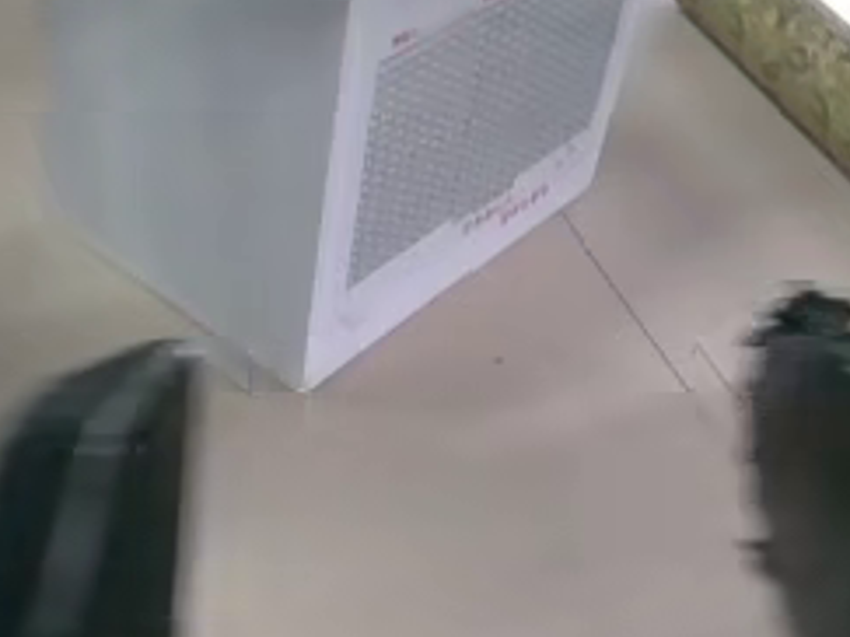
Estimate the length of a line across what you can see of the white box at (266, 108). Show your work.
True span ≈ 19.3 cm
Edges: (47, 108), (613, 108)
Apparent span = 613 - 47 = 566 px
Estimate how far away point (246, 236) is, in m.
0.40
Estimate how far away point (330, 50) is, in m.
0.35
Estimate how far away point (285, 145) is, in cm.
37.5
